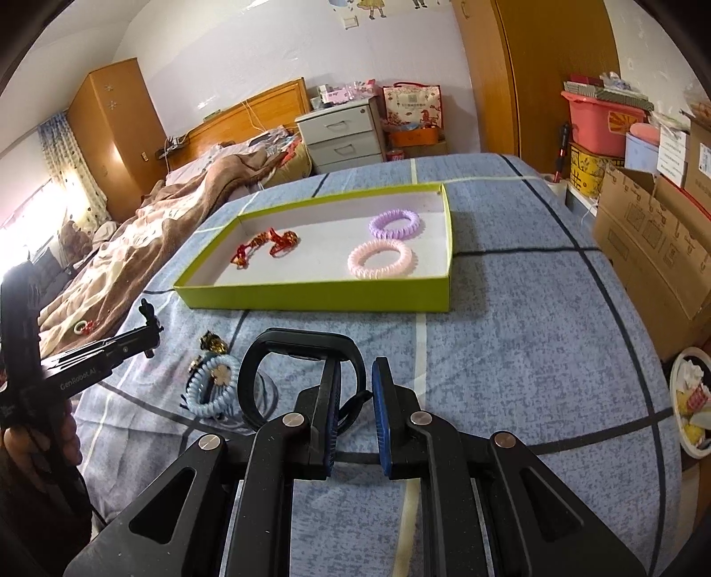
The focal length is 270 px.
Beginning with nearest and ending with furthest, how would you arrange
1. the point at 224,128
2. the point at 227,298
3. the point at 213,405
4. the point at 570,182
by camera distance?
the point at 213,405 < the point at 227,298 < the point at 570,182 < the point at 224,128

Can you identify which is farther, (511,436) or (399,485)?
(399,485)

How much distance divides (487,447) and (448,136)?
1.893 meters

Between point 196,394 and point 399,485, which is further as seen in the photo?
point 196,394

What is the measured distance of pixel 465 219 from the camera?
255mm

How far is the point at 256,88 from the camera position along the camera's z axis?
56.57 inches

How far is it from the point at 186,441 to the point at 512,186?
0.426 meters

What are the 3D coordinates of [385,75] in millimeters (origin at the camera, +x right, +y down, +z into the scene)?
(199, -1390, 1280)

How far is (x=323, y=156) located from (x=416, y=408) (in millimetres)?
1486

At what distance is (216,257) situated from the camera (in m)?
0.315

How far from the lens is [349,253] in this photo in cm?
25.9

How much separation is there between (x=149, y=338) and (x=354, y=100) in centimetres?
160.4

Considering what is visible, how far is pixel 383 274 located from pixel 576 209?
101.8cm

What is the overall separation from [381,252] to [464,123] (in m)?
1.722

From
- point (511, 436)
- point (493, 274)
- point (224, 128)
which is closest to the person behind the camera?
point (511, 436)

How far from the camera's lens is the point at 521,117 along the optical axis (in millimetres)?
703

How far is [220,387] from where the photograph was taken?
173mm

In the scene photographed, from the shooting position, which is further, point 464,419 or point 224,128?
point 224,128

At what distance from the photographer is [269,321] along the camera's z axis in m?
0.220

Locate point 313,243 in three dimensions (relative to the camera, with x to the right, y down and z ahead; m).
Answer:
(-0.043, -0.059, 0.290)

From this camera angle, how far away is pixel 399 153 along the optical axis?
140.8 cm

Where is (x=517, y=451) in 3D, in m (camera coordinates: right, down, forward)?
(0.046, 0.043, 0.058)

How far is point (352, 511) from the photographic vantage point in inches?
4.14
